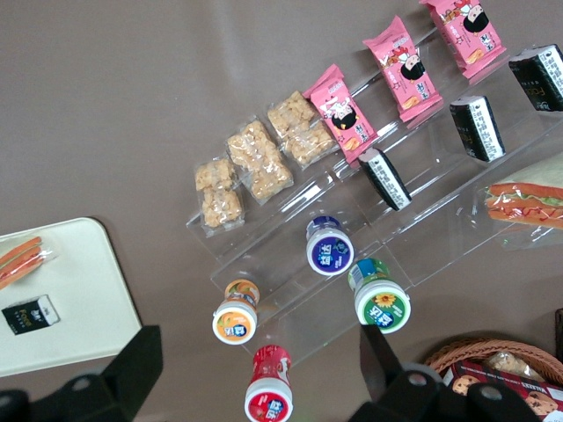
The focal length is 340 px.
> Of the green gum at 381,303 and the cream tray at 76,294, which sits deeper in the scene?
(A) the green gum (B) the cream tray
B
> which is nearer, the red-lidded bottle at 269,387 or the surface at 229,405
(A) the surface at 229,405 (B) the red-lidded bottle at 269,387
B
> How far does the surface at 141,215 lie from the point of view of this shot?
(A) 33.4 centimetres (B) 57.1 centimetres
B
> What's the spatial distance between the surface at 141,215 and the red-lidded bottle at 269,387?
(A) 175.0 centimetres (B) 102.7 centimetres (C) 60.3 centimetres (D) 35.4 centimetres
D
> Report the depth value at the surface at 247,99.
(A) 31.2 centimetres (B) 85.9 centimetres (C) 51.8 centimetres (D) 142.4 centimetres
C
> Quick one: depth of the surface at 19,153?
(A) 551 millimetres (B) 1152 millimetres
A
